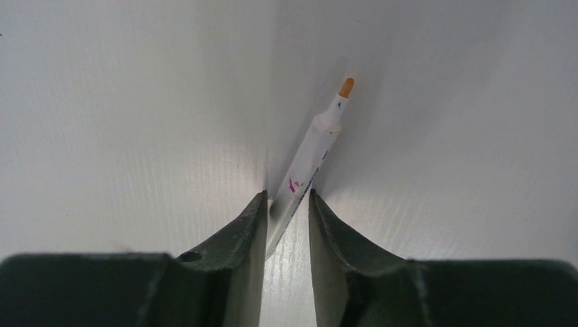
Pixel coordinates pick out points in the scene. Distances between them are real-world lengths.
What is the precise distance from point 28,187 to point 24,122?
0.049 meters

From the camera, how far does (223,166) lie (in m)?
0.150

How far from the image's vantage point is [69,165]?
16.6 centimetres

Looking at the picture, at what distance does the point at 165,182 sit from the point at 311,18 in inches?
4.41

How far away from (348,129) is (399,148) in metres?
0.024

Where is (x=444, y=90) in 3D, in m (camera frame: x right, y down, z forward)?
(0.061, -0.029, 0.116)

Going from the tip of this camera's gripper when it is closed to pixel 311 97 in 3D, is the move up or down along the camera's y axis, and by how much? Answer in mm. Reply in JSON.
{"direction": "up", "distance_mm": 45}

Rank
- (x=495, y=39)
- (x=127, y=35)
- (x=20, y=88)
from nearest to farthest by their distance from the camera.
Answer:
1. (x=495, y=39)
2. (x=127, y=35)
3. (x=20, y=88)

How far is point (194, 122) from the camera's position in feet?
0.460

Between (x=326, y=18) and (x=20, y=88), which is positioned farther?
(x=20, y=88)

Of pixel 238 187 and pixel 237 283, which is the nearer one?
pixel 237 283

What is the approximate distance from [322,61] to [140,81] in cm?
8.4

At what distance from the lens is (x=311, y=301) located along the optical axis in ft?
0.625

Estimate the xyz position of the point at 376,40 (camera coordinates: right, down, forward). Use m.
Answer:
(0.032, -0.047, 0.111)

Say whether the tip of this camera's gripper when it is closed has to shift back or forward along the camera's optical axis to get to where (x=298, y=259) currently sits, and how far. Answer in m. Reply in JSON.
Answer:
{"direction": "forward", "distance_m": 0.025}

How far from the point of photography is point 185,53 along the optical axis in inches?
4.91

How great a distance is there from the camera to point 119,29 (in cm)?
12.4

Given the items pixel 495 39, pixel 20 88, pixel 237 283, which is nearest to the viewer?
pixel 237 283

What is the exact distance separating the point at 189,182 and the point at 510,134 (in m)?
0.152

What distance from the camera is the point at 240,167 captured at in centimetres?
14.8

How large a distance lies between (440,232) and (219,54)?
0.446ft

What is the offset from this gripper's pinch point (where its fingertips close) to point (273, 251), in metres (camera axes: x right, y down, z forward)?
(-0.009, 0.035, 0.024)

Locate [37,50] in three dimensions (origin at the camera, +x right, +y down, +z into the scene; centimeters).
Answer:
(-11.8, -5.2, 13.5)

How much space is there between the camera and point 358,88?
12.1 centimetres

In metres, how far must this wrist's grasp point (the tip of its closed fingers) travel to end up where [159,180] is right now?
0.072

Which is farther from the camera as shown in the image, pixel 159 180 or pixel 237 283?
pixel 159 180

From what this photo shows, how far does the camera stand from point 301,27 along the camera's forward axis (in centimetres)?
11.3
